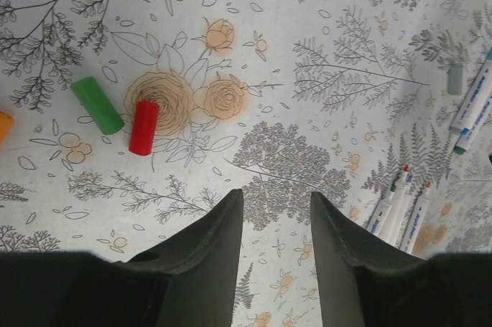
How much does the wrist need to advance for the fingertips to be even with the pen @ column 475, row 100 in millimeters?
193 millimetres.

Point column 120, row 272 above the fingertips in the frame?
No.

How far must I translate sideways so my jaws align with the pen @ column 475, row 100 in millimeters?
220 millimetres right.

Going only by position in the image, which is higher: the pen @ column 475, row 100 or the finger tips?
The pen @ column 475, row 100.

